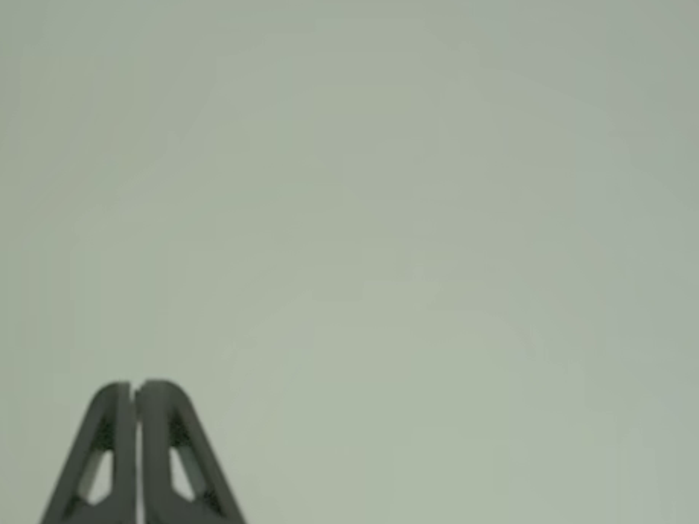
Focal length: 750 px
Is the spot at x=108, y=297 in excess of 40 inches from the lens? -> no
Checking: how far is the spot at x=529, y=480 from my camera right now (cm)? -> about 75.8 centimetres
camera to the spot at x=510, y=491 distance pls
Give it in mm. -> about 759 millimetres
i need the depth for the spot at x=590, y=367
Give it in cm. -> about 71.3 centimetres
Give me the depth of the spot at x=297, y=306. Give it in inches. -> about 24.8 inches
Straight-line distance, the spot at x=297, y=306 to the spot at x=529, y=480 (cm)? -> about 29.6 centimetres
